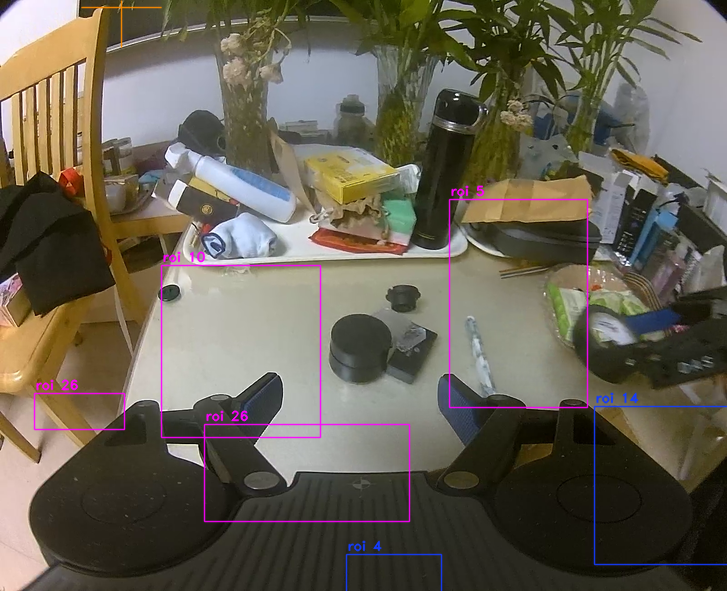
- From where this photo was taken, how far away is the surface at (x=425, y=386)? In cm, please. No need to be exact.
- About 33 centimeters.
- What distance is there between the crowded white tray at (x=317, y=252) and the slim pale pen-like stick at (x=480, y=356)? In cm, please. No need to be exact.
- About 26 centimeters.
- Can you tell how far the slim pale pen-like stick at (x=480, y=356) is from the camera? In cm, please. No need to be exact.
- About 35 centimeters.
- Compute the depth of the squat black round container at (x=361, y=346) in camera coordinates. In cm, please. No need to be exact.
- About 31 centimeters.
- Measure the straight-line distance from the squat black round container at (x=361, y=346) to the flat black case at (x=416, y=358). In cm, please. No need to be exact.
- About 6 centimeters.
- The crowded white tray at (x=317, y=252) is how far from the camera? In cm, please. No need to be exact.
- About 47 centimeters.
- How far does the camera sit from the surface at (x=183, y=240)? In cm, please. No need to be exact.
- About 47 centimeters.
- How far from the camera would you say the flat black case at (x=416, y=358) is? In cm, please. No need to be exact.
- About 33 centimeters.
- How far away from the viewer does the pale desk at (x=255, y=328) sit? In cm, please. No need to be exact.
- About 36 centimeters.
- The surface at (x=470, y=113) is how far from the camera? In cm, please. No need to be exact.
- About 36 centimeters.
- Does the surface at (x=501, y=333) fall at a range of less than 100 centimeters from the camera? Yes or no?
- Yes.
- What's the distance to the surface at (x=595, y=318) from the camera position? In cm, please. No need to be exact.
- About 23 centimeters.
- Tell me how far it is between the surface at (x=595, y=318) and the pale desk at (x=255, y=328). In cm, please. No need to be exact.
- About 34 centimeters.
